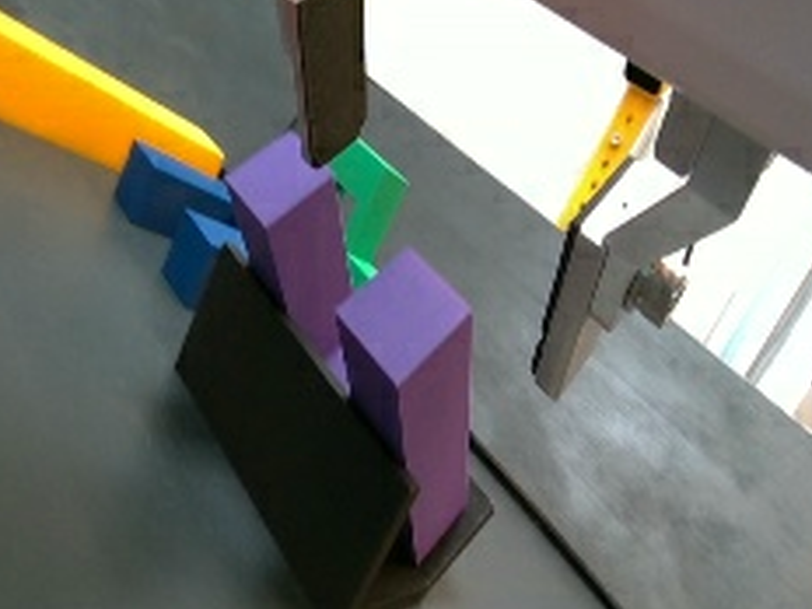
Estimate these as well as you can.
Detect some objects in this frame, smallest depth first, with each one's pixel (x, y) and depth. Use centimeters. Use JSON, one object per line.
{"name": "purple block", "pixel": [404, 337], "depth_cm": 16.1}
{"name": "purple block", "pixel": [288, 215], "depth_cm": 19.3}
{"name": "blue block", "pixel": [190, 260], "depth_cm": 29.1}
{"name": "blue block", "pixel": [155, 190], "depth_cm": 32.5}
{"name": "green block", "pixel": [372, 190], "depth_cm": 39.2}
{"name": "yellow block", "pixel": [635, 106], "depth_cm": 54.5}

